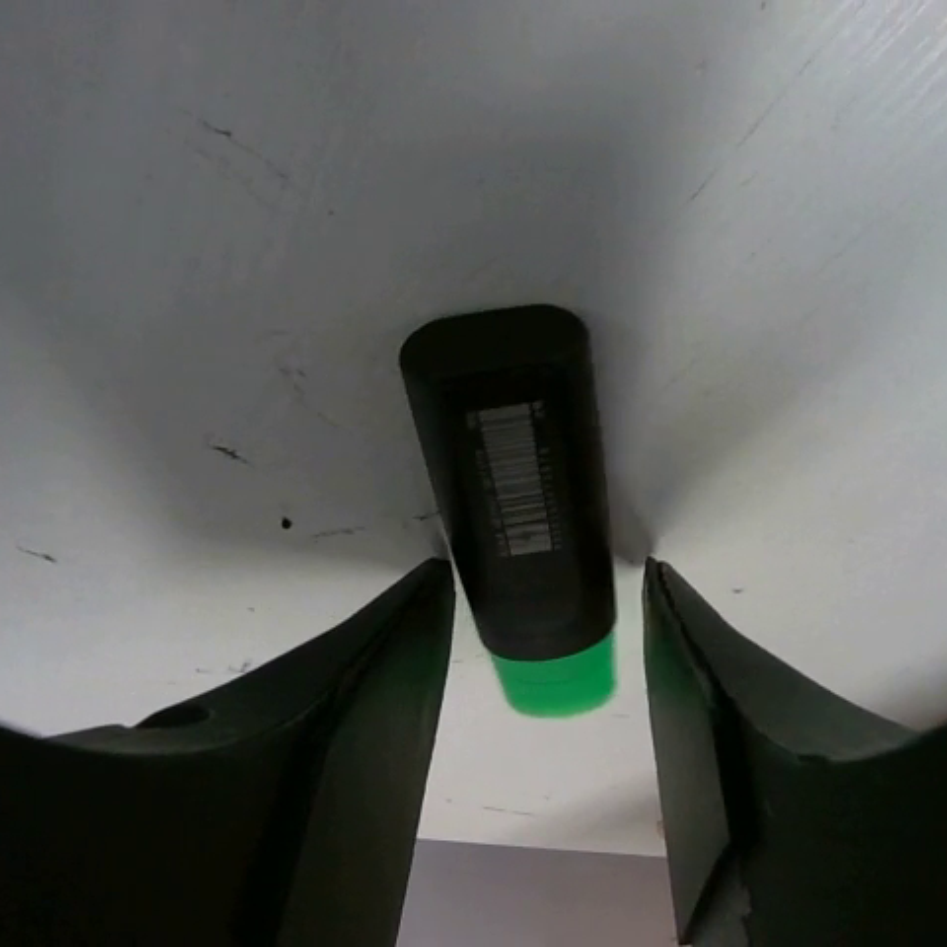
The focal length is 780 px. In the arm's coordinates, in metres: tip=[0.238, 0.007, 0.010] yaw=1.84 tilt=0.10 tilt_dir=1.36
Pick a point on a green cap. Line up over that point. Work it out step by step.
Green cap: pixel (559, 681)
Going straight down, the gripper lands at: (545, 571)
Gap right in the image ≈ 0.001 m
Gap up in the image ≈ -0.011 m
Image right, in the arm's axes = (cos(yaw), sin(yaw)) = (cos(1.84), sin(1.84)) = (-0.266, 0.964)
Image up, in the arm's axes = (-sin(yaw), cos(yaw)) = (-0.964, -0.266)
Move = gap right × image right + gap up × image up = 0.001 × (-0.266, 0.964) + (-0.011) × (-0.964, -0.266) = (0.010, 0.004) m
New position = tip + move = (0.238, 0.007) + (0.010, 0.004) = (0.248, 0.011) m
Length of the move = √(0.010² + 0.004²) = 0.011 m
Lined up before moving (within 0.02 m)? 0.011 < 0.02, so yes
